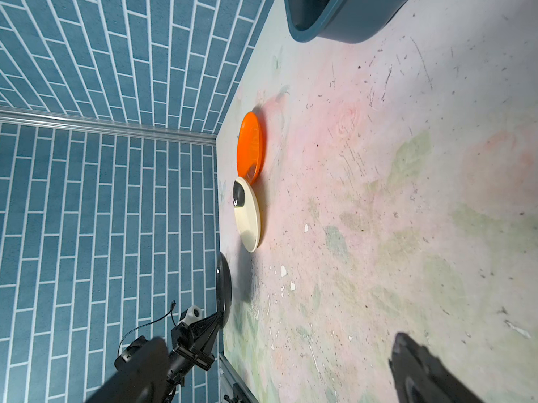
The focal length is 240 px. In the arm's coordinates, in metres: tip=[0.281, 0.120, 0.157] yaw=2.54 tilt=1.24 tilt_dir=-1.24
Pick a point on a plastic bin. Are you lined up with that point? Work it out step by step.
Plastic bin: at (301, 30)
Spot straight below the gripper: (485, 306)
Error right in the image ≈ -0.080 m
Error up in the image ≈ 0.216 m
Image right, in the arm's axes = (cos(yaw), sin(yaw)) = (cos(2.54), sin(2.54)) = (-0.824, 0.566)
Image up, in the arm's axes = (-sin(yaw), cos(yaw)) = (-0.566, -0.824)
Move = error right × image right + error up × image up = -0.080 × (-0.824, 0.566) + 0.216 × (-0.566, -0.824) = (-0.056, -0.223) m
Goal = tip + move = (0.281, 0.120) + (-0.056, -0.223) = (0.225, -0.103) m
Length of the move = √((-0.056)² + (-0.223)²) = 0.230 m
Lined up (within 0.02 m)? 0.230 ≥ 0.02, so no
